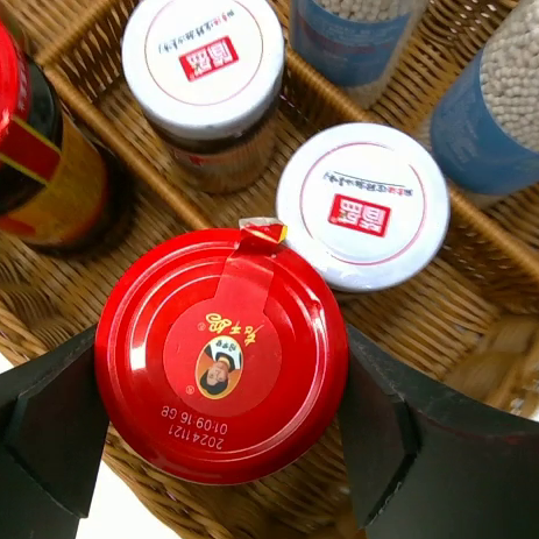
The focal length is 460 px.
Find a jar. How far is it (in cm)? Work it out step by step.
Position in the image: (205, 79)
Edges: (134, 95), (278, 95)
Size in the image = 278 - 134 = 144 px
Physical size ~ 5.4 cm
Depth = focal length * physical size / size in the image = 460 * 5.4 / 144 = 17.2 cm
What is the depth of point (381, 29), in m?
0.178
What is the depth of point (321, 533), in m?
0.073
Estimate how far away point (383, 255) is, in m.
0.160
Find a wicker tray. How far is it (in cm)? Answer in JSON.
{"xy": [518, 293], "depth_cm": 22.1}
